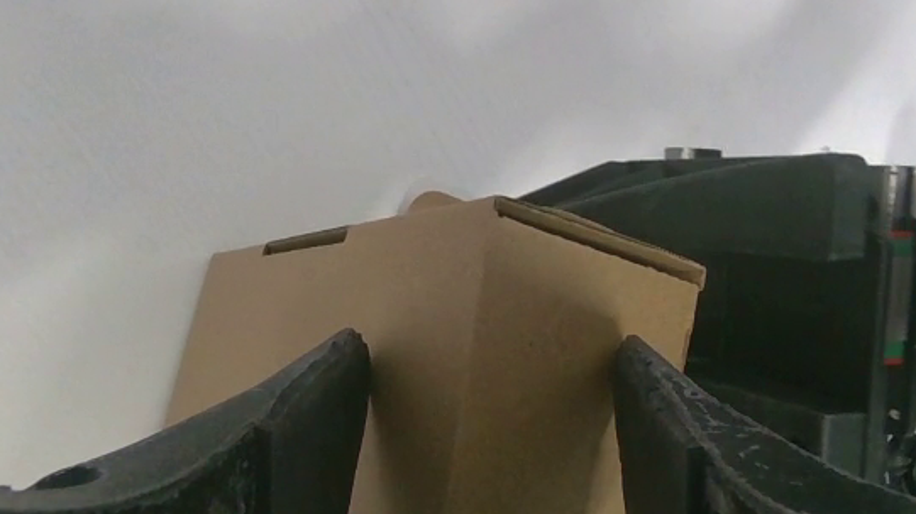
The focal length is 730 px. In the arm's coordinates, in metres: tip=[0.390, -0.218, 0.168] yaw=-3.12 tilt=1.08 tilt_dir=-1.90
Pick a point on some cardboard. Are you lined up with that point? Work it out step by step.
Cardboard: pixel (490, 291)
Spot straight below the gripper: (486, 343)
Error right in the picture ≈ -0.015 m
Error up in the picture ≈ 0.010 m
Picture right, in the arm's axes = (cos(yaw), sin(yaw)) = (cos(-3.12), sin(-3.12)) = (-1.000, -0.022)
Picture up, in the arm's axes = (-sin(yaw), cos(yaw)) = (0.022, -1.000)
Move = error right × picture right + error up × picture up = -0.015 × (-1.000, -0.022) + 0.010 × (0.022, -1.000) = (0.015, -0.010) m
Target = tip + move = (0.390, -0.218) + (0.015, -0.010) = (0.405, -0.228) m
Length of the move = √(0.015² + (-0.010)²) = 0.018 m
Lined up (within 0.02 m)? 0.018 < 0.02, so yes
